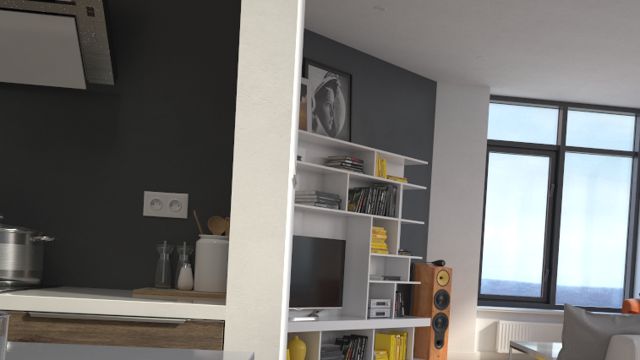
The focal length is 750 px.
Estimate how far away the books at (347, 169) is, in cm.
676.8
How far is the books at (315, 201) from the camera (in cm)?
652.7
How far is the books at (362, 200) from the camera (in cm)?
693.7
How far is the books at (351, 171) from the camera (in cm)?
676.8
